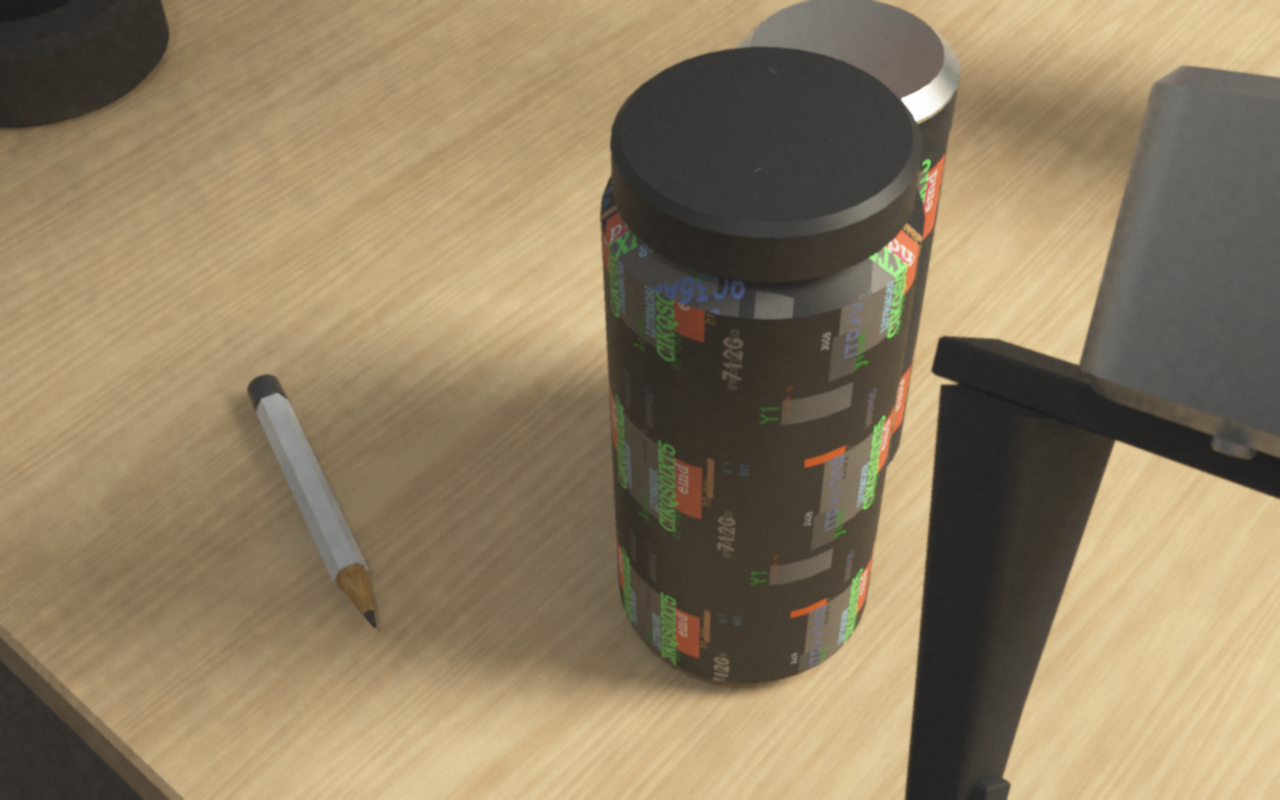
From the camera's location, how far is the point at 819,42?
34.7cm

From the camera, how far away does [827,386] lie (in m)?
0.30

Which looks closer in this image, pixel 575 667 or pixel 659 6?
pixel 575 667

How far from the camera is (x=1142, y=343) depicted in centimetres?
17.9

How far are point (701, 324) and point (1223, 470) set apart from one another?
0.411 feet

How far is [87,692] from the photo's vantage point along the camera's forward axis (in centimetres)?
38.5

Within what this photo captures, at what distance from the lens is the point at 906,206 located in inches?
11.29

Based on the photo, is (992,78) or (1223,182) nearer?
(1223,182)

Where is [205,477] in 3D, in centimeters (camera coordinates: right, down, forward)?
(-12.8, 2.3, 43.5)

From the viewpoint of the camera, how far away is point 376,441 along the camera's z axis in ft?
1.46

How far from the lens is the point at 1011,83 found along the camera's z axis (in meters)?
0.56

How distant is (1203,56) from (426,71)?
0.30 m

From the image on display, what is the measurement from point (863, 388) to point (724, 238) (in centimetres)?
5.3

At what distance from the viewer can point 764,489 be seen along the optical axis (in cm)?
32.0

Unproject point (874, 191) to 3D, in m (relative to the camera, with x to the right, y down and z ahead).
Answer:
(0.044, -0.039, 0.278)

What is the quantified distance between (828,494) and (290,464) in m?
0.17

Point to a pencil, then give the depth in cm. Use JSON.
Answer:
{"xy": [312, 492], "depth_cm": 41.8}
